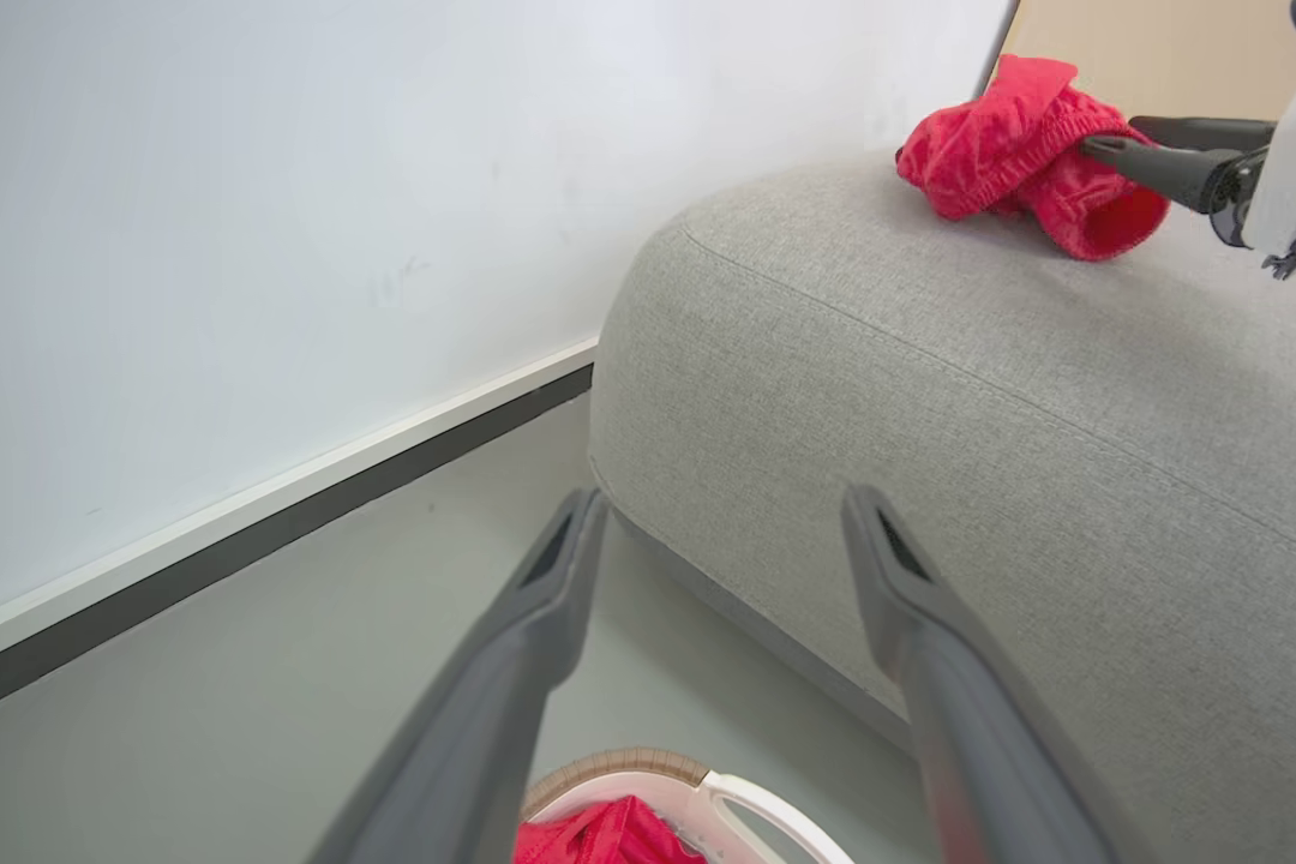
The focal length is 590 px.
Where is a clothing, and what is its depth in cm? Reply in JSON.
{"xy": [990, 157], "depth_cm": 33.4}
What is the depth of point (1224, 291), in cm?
35.6
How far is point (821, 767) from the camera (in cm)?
46.5
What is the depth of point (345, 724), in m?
0.421
